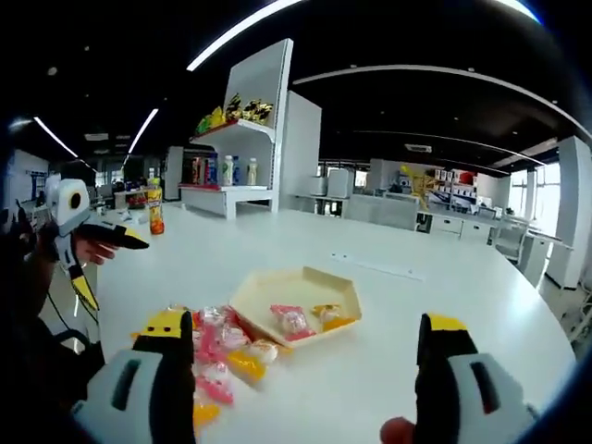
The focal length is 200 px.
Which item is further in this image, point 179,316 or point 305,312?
point 305,312

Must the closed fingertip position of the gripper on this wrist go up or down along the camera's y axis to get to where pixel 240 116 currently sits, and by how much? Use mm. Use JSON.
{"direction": "up", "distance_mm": 656}

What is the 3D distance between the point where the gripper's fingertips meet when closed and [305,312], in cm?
18.7

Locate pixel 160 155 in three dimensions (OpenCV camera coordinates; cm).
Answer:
(-470.9, -217.1, 480.6)

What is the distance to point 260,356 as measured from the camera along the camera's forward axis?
6.95 inches

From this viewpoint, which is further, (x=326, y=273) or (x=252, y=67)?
(x=252, y=67)

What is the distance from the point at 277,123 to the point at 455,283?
4.007 feet

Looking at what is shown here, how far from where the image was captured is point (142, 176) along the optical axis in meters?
4.42

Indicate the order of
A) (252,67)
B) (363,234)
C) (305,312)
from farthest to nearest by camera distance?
1. (252,67)
2. (363,234)
3. (305,312)

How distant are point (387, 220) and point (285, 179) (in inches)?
78.62

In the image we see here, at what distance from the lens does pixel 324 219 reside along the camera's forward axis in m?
1.12

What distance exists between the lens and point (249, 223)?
0.90 m

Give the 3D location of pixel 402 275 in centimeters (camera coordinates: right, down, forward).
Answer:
(24.9, 13.4, 43.9)

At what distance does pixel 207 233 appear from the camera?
2.272ft

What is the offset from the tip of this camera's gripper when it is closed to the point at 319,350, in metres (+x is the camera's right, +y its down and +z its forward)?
(0.008, 0.113, 0.089)

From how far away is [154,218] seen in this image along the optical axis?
1.923 feet

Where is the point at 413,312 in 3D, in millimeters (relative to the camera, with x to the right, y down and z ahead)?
(199, 164, 288)

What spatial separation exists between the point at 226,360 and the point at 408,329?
0.27 m

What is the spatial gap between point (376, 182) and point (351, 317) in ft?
20.57

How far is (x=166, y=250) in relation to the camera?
1.580 ft

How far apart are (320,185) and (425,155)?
486.2 cm

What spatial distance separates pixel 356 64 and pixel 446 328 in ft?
9.81

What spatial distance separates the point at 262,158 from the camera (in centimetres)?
118.6

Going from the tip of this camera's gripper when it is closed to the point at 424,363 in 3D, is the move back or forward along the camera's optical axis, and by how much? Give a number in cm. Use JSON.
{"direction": "back", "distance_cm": 7.1}

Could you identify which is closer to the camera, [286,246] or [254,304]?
[254,304]

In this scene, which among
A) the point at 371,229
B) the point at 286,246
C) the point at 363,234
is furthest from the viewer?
the point at 371,229

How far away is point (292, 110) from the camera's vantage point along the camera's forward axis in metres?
2.76
